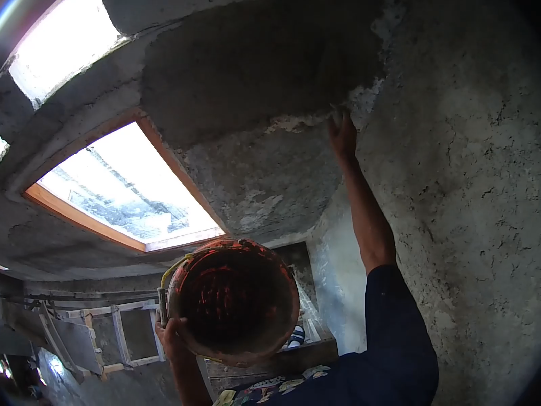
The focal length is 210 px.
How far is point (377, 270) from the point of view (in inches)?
12.81

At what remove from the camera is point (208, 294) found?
545 millimetres

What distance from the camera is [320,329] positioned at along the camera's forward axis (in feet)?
1.727

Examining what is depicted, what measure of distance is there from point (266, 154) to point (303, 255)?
1832 millimetres

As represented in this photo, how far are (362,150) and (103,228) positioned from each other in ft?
4.759

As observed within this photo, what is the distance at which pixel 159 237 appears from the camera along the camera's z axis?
1.360 m

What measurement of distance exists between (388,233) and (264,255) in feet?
0.936

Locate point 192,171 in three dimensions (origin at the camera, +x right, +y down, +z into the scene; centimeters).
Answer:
(-27.3, -11.1, 68.7)

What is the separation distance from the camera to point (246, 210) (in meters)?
1.120

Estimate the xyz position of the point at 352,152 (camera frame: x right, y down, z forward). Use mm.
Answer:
(208, -127, 492)

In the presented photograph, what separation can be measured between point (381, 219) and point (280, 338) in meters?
0.351

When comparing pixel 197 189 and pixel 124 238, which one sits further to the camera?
pixel 124 238

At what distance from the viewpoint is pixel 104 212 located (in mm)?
849

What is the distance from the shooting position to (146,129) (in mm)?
464

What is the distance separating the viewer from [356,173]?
1.551ft

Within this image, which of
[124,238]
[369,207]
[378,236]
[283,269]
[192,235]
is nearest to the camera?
[378,236]

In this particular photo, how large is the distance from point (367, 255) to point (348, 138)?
0.282 meters

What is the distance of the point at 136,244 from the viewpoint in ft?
4.094

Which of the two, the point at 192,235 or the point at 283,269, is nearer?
the point at 283,269

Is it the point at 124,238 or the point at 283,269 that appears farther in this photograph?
the point at 124,238

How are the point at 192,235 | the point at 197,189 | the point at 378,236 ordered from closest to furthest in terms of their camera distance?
the point at 378,236, the point at 197,189, the point at 192,235

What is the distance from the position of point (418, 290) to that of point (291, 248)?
1925 millimetres

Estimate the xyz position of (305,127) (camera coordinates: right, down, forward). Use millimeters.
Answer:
(116, -247, 645)
